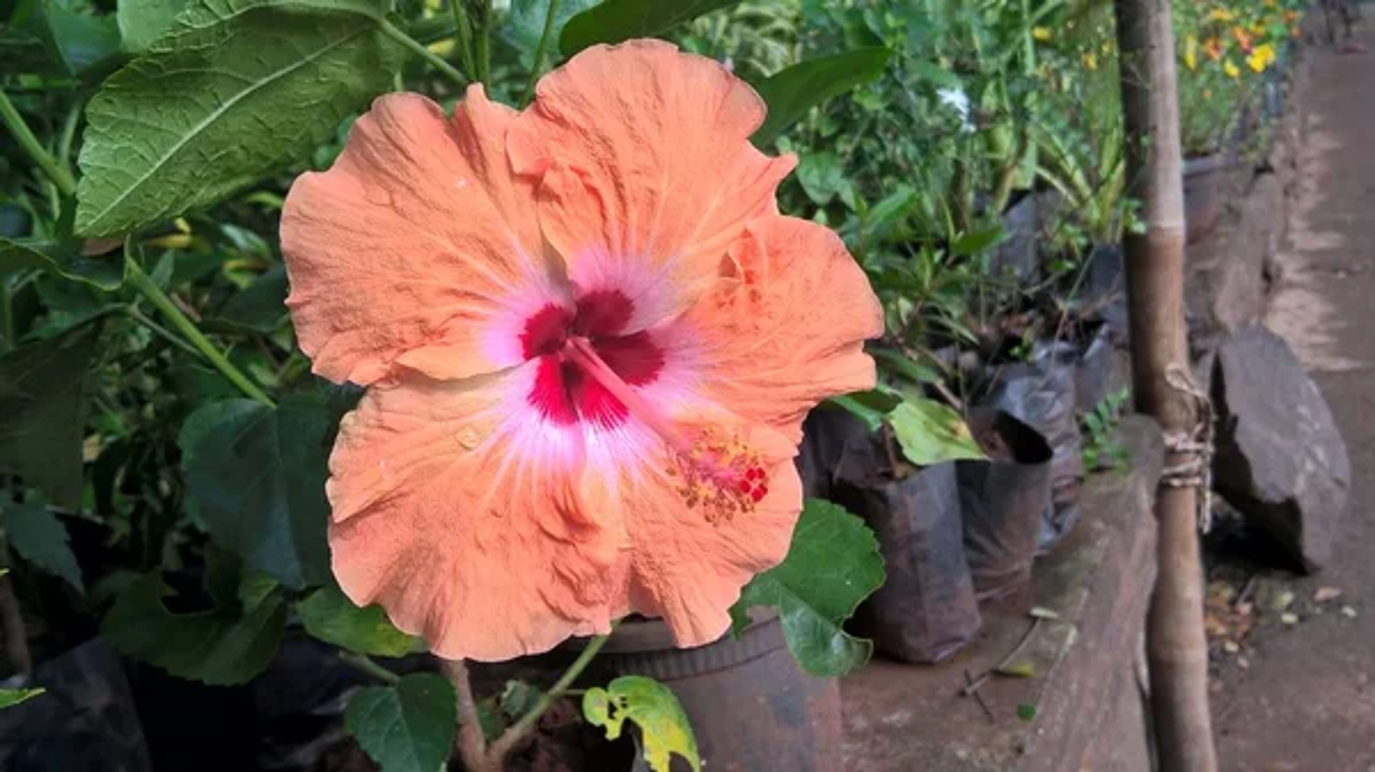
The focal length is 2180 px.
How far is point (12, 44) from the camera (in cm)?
62.1
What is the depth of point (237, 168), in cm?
53.4
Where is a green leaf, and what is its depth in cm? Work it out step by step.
Location: (264, 482)
Endpoints: (234, 399), (303, 585)
Size in pixels = √((303 - 234)² + (585 - 399)²) = 198 px
Real size ≈ 5.7 cm
Distance = focal length · real size / size in pixels = 2180 · 5.7 / 198 = 62.8 cm
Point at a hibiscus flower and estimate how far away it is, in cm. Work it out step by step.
Location: (567, 353)
Endpoints: (503, 656), (635, 42)
Size in pixels = √((635 - 503)² + (656 - 42)²) = 628 px
Real size ≈ 15.2 cm
Distance = focal length · real size / size in pixels = 2180 · 15.2 / 628 = 52.8 cm
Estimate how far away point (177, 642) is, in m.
0.680
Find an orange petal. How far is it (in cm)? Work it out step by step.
Location: (413, 243)
Endpoints: (354, 381), (480, 88)
Size in pixels = √((480 - 354)² + (381 - 88)²) = 319 px
Real size ≈ 7.4 cm
Distance = focal length · real size / size in pixels = 2180 · 7.4 / 319 = 50.6 cm
